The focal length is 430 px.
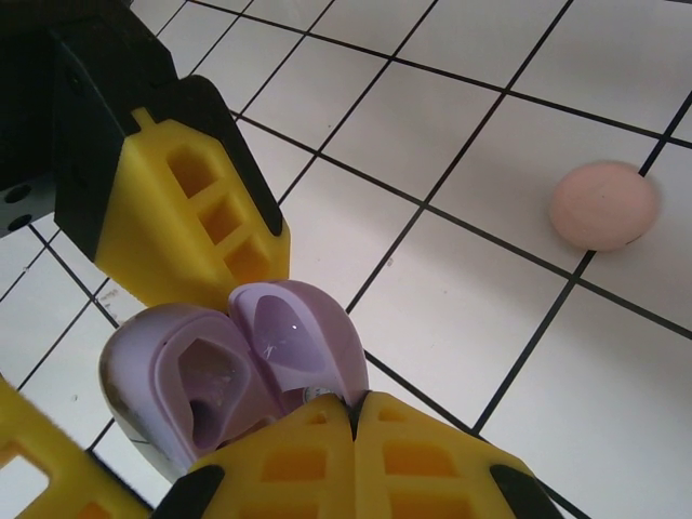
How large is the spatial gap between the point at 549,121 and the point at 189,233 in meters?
0.258

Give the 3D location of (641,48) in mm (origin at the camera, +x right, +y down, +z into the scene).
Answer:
(188, -137, 268)

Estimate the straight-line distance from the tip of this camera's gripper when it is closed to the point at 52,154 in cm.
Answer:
9.6

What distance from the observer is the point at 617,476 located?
7.56 inches

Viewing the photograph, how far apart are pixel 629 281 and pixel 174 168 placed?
227 mm

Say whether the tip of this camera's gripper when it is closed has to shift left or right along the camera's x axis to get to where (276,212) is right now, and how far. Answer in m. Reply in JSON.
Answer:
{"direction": "left", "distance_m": 0.020}

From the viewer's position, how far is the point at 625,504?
187 mm

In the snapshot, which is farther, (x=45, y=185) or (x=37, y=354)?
(x=37, y=354)

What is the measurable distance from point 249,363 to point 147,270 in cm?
3.9

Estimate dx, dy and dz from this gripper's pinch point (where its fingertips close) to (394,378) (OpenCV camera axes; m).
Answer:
(0.026, 0.031, 0.151)

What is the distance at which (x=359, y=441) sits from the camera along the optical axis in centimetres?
7.0

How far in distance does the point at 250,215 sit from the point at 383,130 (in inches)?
9.23

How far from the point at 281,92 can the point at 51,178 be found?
0.290m

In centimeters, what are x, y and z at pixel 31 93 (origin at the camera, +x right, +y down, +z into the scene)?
(-6.5, -3.5, 8.7)

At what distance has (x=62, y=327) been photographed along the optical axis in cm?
35.4

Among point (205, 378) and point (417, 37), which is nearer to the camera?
point (205, 378)

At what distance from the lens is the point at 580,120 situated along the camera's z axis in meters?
0.264

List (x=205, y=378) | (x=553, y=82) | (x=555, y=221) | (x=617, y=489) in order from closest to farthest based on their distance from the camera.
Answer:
(x=205, y=378) < (x=617, y=489) < (x=555, y=221) < (x=553, y=82)

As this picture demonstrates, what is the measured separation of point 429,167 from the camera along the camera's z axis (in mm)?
289

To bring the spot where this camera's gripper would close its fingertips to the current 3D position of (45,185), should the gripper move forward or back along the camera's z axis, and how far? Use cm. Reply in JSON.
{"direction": "forward", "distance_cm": 1.8}

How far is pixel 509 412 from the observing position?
217 millimetres

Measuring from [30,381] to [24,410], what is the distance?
1.158ft

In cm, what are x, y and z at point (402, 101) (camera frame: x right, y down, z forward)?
(4.3, -12.2, 32.0)

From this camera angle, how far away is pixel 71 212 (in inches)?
4.52

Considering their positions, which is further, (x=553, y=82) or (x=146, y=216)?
(x=553, y=82)

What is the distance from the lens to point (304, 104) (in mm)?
355

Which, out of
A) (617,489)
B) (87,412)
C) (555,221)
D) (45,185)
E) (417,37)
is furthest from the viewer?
(417,37)
